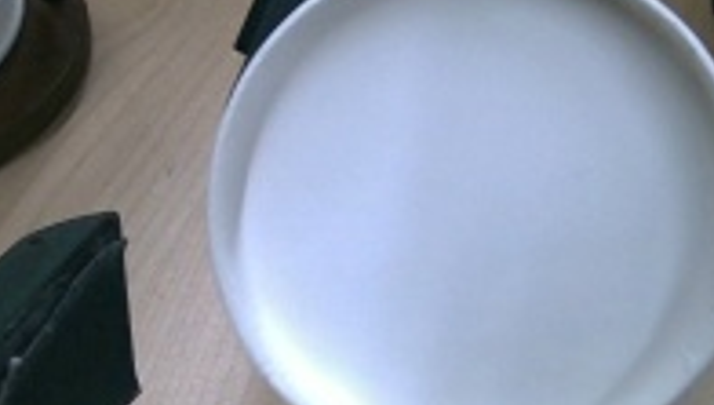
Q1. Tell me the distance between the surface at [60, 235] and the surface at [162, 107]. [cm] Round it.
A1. The surface at [60, 235] and the surface at [162, 107] are 14 centimeters apart.

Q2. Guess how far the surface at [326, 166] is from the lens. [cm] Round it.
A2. The camera is separated from the surface at [326, 166] by 8 centimeters.

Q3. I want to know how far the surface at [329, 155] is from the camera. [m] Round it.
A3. From where the picture was taken, the surface at [329, 155] is about 0.08 meters away.

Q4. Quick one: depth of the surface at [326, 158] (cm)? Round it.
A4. The surface at [326, 158] has a depth from the camera of 8 centimeters.

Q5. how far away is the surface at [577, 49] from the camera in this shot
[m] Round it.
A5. From the lens, the surface at [577, 49] is about 0.08 meters away.

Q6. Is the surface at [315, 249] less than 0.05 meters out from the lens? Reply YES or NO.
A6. NO.

